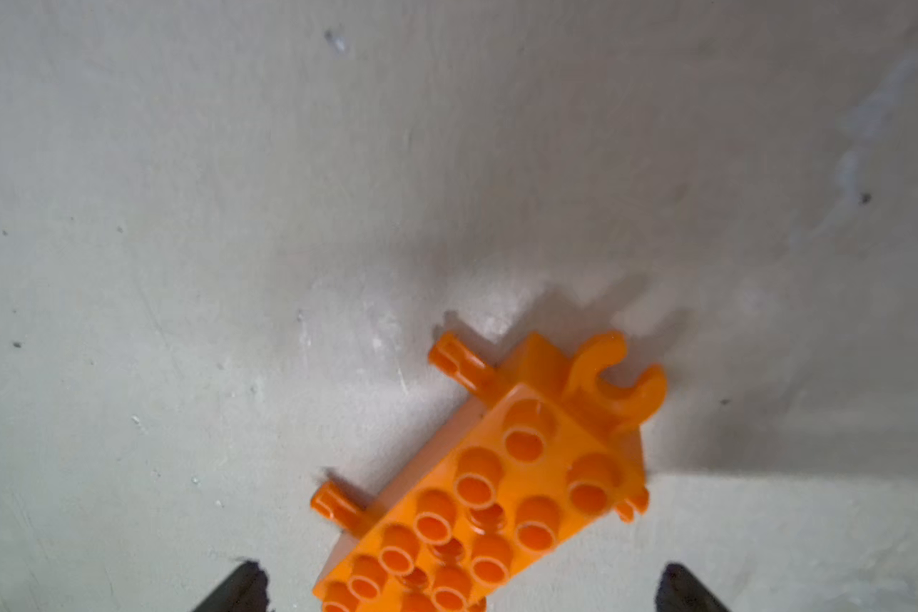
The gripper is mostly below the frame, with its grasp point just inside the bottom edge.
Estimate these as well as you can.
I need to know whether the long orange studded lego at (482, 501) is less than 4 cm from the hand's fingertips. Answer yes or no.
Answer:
yes
